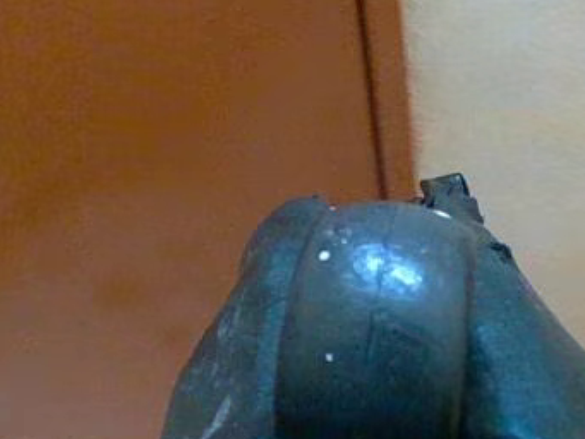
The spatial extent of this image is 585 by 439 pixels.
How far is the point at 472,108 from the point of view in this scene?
0.588 meters

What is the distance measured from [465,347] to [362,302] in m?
0.010

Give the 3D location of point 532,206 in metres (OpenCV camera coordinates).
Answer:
(0.216, -0.012, 0.620)

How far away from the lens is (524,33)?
1.761 feet

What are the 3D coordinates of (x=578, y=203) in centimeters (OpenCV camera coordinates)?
(25.1, -1.5, 60.2)

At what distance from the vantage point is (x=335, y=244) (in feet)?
0.211

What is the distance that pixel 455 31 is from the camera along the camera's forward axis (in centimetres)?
55.5

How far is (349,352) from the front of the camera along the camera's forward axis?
0.189 feet

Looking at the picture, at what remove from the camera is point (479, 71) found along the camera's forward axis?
1.859 ft

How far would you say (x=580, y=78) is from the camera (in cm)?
54.1

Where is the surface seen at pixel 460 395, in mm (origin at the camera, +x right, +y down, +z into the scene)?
(14, 15, 59)

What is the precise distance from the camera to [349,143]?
0.647 m

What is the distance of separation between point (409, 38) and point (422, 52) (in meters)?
0.016

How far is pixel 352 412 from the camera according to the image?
5.8cm
